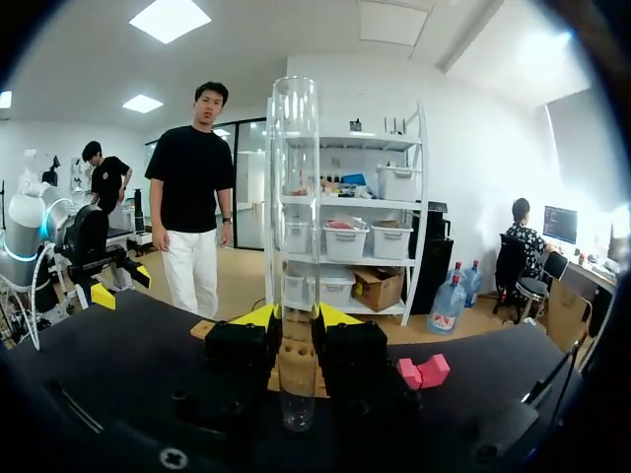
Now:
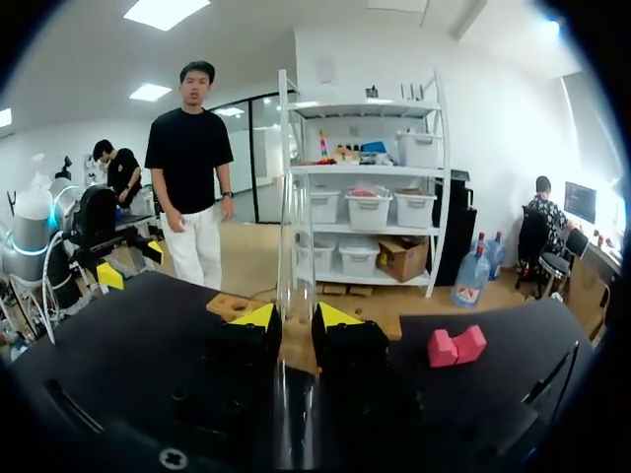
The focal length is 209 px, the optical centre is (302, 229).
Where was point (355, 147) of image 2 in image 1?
[335, 179]
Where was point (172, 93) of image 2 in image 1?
[163, 107]
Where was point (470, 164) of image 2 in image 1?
[449, 195]
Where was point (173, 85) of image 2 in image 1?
[166, 100]
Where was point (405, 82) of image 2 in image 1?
[389, 115]
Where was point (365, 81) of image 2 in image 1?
[350, 113]
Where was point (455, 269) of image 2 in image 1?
[431, 298]
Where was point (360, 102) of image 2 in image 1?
[343, 135]
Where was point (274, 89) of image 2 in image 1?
[262, 114]
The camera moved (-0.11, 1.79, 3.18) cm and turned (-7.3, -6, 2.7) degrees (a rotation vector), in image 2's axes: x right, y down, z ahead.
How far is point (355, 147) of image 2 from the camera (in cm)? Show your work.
In image 1: (335, 179)
Lens distortion: too large to triangulate
Depth by eye ≈ 165.1 cm
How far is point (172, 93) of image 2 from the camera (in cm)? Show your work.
In image 1: (163, 107)
Lens distortion: too large to triangulate
Depth by eye ≈ 275.9 cm
